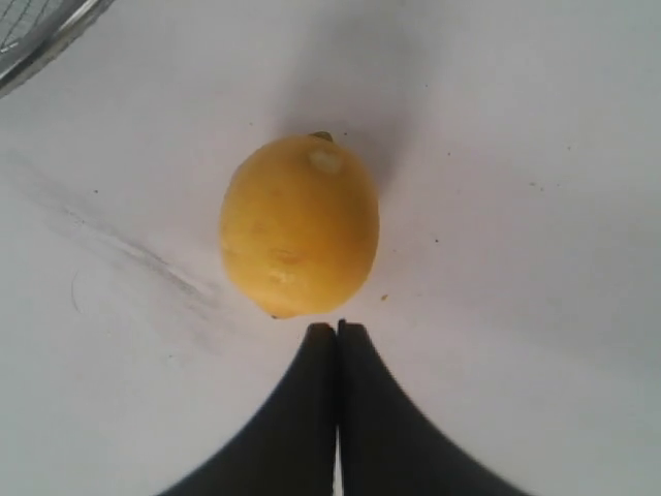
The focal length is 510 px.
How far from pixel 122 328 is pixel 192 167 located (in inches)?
2.82

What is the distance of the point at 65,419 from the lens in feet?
0.676

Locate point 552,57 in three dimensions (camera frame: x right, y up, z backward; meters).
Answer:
(0.096, 0.072, -0.221)

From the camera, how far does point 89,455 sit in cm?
20.5

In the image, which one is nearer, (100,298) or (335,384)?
(335,384)

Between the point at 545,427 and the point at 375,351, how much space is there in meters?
0.147

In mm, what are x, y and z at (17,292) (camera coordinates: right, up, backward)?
(-128, -28, -210)

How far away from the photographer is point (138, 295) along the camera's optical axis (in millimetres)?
210

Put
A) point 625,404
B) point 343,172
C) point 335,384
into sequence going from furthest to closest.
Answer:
point 625,404 → point 343,172 → point 335,384

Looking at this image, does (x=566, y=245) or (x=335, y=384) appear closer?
(x=335, y=384)

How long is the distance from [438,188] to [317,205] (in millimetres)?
75

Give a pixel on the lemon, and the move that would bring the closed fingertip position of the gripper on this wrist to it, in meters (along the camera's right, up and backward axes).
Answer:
[301, 228], offset (-0.010, 0.031, -0.038)

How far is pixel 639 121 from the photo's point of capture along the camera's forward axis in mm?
219

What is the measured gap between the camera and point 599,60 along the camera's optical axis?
0.221m

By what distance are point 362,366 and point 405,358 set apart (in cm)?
12.1

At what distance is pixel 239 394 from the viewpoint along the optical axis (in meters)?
0.207

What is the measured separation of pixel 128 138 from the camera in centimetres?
21.6

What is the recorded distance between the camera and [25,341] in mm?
209
